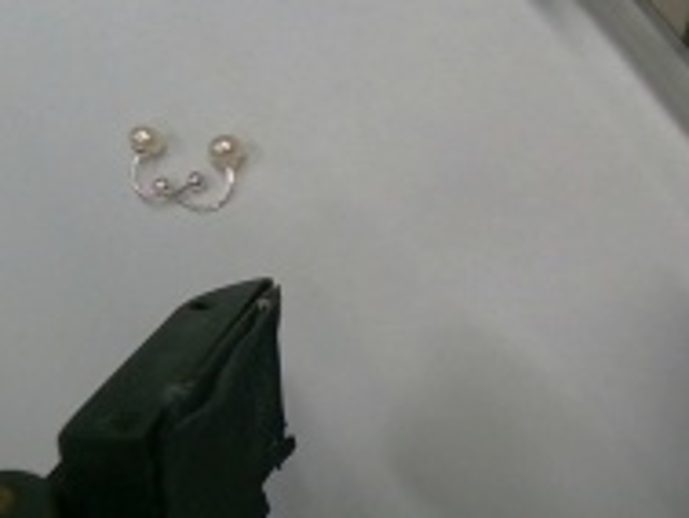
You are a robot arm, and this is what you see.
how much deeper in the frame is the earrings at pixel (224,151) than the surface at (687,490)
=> About 33 mm.
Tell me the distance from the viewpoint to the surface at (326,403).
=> About 129 mm.
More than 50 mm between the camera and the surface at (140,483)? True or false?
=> True.
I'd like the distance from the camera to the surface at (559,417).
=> About 120 mm.
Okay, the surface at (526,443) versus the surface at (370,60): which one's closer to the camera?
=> The surface at (526,443).
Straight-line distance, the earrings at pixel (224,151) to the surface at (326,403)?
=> About 49 mm.
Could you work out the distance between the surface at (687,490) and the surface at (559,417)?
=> About 22 mm.
